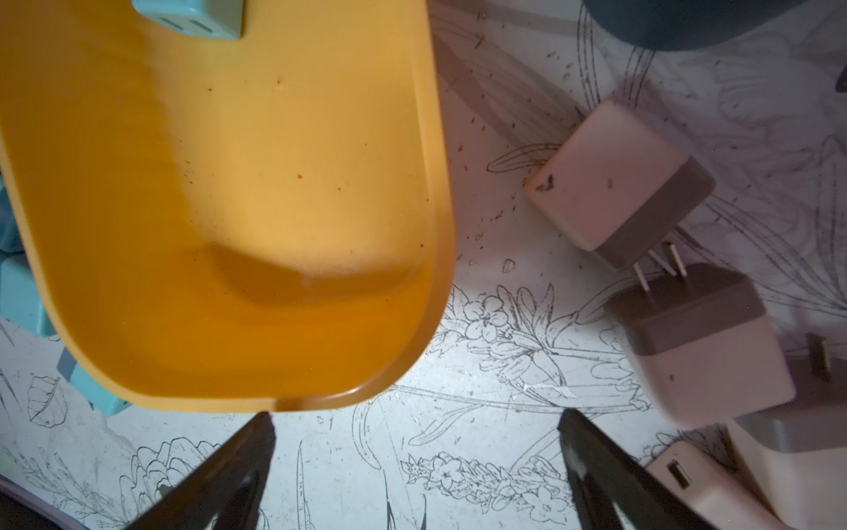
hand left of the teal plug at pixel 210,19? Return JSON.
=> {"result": false}
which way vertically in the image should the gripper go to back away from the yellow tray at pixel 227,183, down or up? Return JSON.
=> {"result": "down"}
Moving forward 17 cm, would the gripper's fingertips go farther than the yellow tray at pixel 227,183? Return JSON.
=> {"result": true}
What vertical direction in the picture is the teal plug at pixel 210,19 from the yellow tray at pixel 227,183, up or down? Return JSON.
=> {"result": "up"}
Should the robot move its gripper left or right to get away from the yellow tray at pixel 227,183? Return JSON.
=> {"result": "right"}
